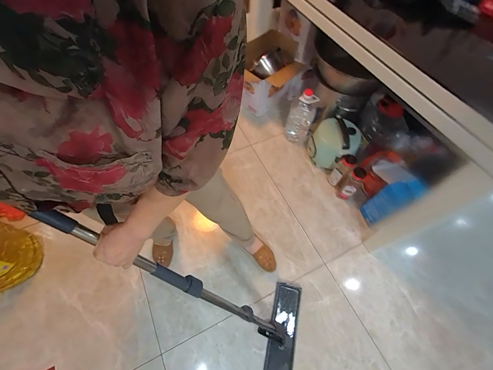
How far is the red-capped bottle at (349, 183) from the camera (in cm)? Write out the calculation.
Edge pixels: (364, 169), (338, 197)
Real size ~ 20.4 cm
Size in the image = sqrt((364 - 338)**2 + (197 - 169)**2) = 38 px
Focal length ~ 230 px
Distance from the camera = focal length * real size / size in the image = 230 * 20.4 / 38 = 123.5 cm
